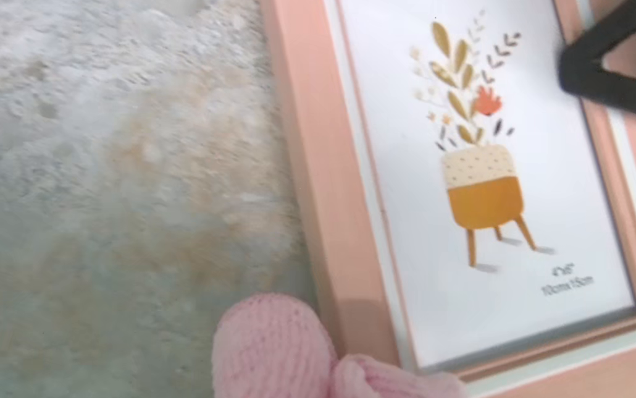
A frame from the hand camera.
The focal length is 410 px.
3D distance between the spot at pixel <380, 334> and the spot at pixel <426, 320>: 0.8 inches
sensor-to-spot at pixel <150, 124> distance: 5.6 inches
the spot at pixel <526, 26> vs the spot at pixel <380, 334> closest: The spot at pixel <380, 334>
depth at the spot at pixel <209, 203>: 5.5 inches
